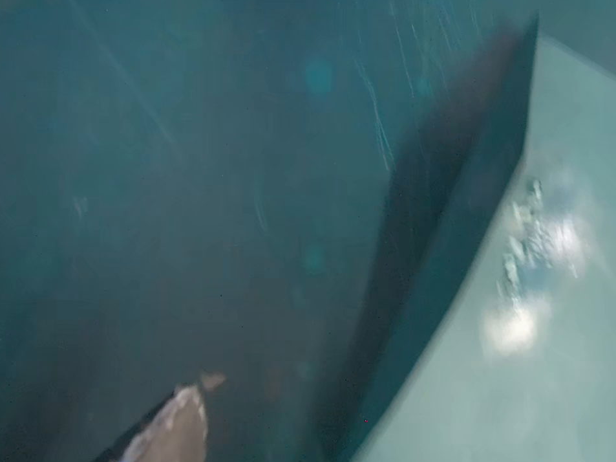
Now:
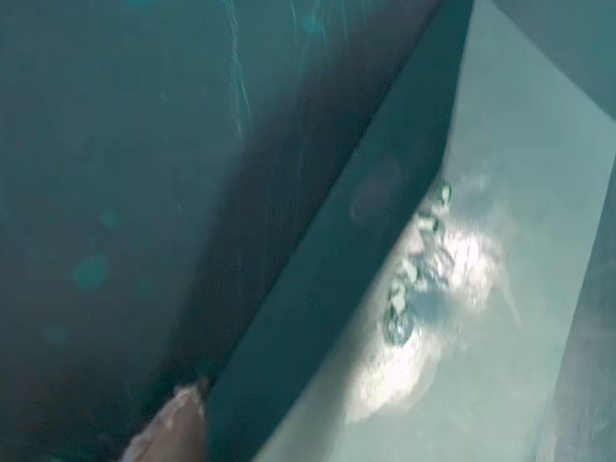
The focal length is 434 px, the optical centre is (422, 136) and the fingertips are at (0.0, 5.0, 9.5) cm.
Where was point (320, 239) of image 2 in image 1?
[446, 226]
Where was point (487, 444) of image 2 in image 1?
[602, 382]
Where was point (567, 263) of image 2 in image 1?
out of view
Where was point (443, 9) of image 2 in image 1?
[517, 56]
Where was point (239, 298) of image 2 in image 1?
[400, 271]
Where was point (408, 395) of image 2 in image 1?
[528, 340]
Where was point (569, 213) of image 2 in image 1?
out of view
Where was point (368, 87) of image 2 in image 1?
[468, 122]
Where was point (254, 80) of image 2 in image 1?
[391, 132]
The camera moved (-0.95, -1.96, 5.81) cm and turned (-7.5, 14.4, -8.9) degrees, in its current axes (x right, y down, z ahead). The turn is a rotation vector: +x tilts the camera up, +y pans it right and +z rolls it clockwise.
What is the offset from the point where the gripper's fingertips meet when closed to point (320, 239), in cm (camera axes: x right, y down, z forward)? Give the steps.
Same point in image 1: (446, 226)
Lens distortion: small
Without the rotation = (446, 226) rotated by (7.5, -14.4, 8.9) degrees = (327, 163)
Parallax in y = 163 - 239 = -76 px
Pixels from centre = 163 - 136 = 27 px
Depth = (focal length · move down - pixels from centre · move ahead) / parallax = (434 · (-1.96) - 27 · 5.81) / (-76) = (-850.64 - 156.87) / (-76) = -1007.51 / (-76) = 13.3 cm
Right of the camera ≈ -3.1 cm
Down from the camera ≈ 2.9 cm
Offset = (right, down, depth) - fingertips = (-3.1, 2.9, 13.3) - (0.0, 5.0, 9.5) = (-3.1, -2.1, 3.8) cm
Between the fingers? no
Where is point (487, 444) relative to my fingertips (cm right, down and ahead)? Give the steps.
Same point in image 1: (602, 382)
Lens distortion: small
Without the rotation = (602, 382) rotated by (7.5, -14.4, 8.9) degrees = (447, 314)
Parallax in y = 314 - 444 = -130 px
Pixels from centre = 314 - 136 = 178 px
Depth = (focal length · move down - pixels from centre · move ahead) / parallax = (434 · (-1.96) - 178 · 5.81) / (-130) = (-850.64 - 1034.18) / (-130) = -1884.82 / (-130) = 14.5 cm
Right of the camera ≈ 2.2 cm
Down from the camera ≈ 9.6 cm
Offset = (right, down, depth) - fingertips = (2.2, 9.6, 14.5) - (0.0, 5.0, 9.5) = (2.2, 4.6, 5.0) cm
Between the fingers? no
